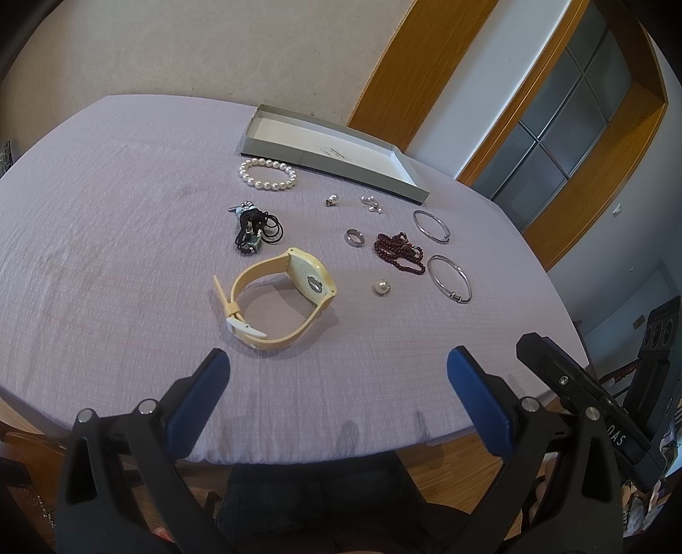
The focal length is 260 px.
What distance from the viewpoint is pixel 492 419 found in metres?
0.065

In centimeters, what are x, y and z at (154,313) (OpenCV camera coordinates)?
(-12.4, 2.3, 14.2)

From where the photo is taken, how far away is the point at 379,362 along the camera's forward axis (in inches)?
7.62

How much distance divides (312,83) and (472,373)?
0.594 metres

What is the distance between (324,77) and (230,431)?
61.0 cm

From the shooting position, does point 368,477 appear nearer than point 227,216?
No

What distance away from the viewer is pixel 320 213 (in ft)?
0.925

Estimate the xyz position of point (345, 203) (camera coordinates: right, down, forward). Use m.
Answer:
(0.007, -0.093, 0.315)

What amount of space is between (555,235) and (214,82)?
165.6 centimetres

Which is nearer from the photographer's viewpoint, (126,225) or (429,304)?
(126,225)

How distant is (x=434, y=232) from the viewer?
37.1 cm

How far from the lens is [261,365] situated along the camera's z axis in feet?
0.512

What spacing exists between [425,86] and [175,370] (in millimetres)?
659

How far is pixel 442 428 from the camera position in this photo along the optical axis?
6.85 inches

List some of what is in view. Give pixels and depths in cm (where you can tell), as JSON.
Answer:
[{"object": "cream watch", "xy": [281, 294], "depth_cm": 19.6}, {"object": "pearl bracelet", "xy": [267, 174]}, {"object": "charm", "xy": [331, 199], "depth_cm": 29.6}, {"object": "silver ring", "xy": [355, 237]}, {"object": "shallow grey box", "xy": [343, 171], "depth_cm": 34.5}, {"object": "pearl pendant", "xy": [382, 288], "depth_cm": 23.6}]

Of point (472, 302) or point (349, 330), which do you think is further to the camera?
point (472, 302)

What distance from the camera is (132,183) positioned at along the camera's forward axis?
196mm

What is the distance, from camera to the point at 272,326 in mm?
177
